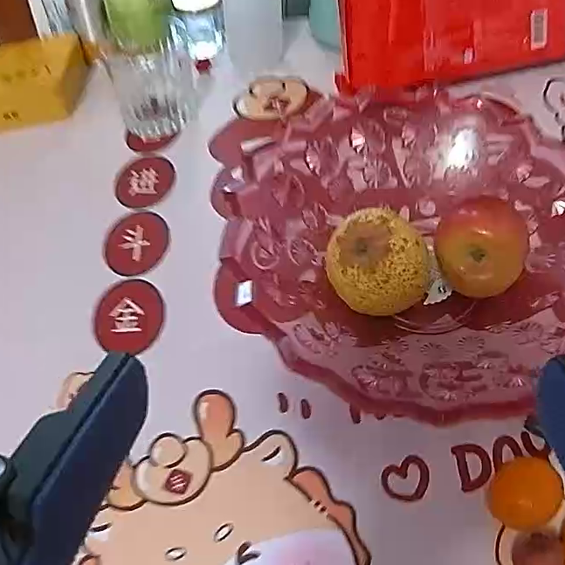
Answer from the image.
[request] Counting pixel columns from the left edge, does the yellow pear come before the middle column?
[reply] No.
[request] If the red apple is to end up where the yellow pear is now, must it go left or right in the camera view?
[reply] Left.
